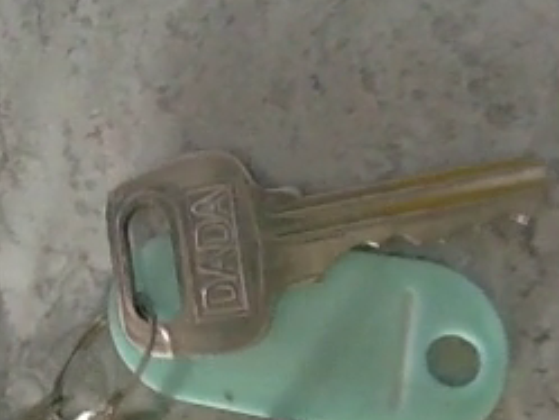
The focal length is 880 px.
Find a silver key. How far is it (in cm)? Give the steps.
Position in the image: (250, 241)
Edges: (115, 266), (526, 207)
Size in the image = √((526 − 115)² + (266 − 207)²) = 415 px
Real size ≈ 5.2 cm
Depth = focal length × real size / size in the image = 880 × 5.2 / 415 = 11.0 cm
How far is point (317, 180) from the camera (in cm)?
10.7
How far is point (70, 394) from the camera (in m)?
0.12
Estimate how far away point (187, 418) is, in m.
0.12
